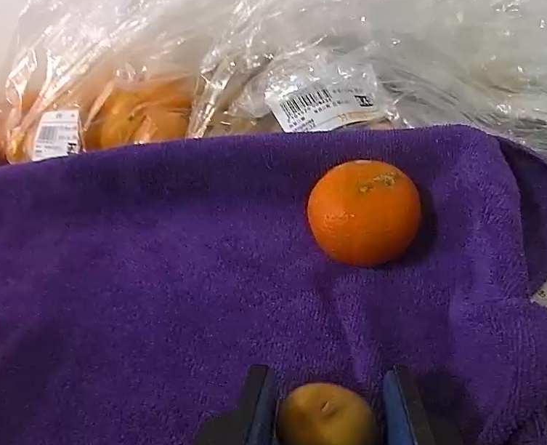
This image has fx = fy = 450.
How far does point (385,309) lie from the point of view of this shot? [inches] about 5.7 inches
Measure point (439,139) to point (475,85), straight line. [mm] about 76 millimetres
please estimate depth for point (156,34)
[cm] about 27.3 centimetres
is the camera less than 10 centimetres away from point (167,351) no
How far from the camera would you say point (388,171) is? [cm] about 15.5 centimetres
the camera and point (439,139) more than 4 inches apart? yes
